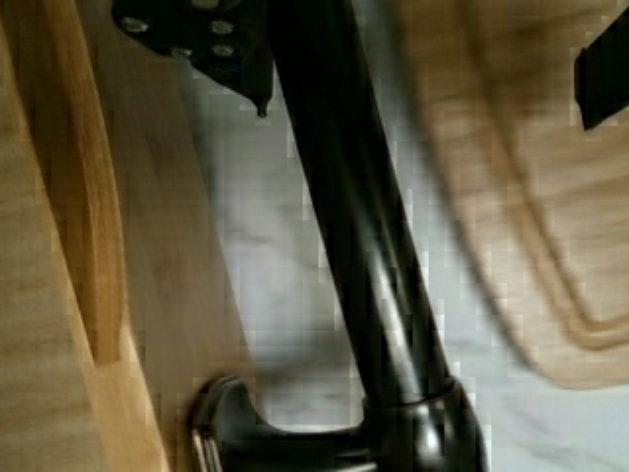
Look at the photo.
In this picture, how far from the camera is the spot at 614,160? It's roughly 21.1cm from the lens.
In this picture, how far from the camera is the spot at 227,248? It's roughly 23.9cm from the lens.
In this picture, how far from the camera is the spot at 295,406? It's roughly 23.9cm from the lens.
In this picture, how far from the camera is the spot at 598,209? It's roughly 21.2cm from the lens.
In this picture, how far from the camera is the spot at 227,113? It's roughly 23.7cm from the lens.
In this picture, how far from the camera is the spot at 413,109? It's roughly 23.1cm from the lens.
